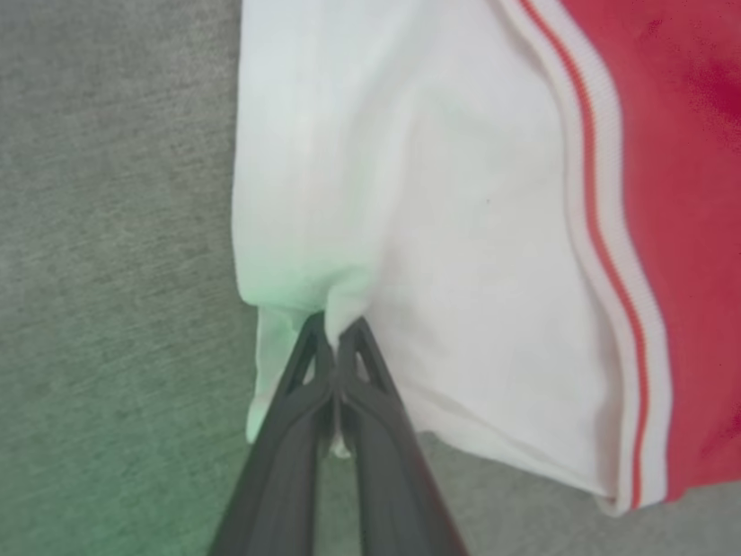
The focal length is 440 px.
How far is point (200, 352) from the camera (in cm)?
10.1
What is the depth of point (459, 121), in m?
0.11
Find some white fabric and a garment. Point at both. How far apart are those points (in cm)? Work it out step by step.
White fabric: at (401, 207), depth: about 10.7 cm
Garment: at (716, 168), depth: about 12.1 cm
Offset in the image plane: about 9.3 cm
Depth offset = 12.1 - 10.7 = 1.4 cm
Distance = sqrt(offset in the image plane^2 + depth offset^2) = sqrt(9.3^2 + 1.4^2) = 9.4 cm
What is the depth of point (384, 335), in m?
0.10
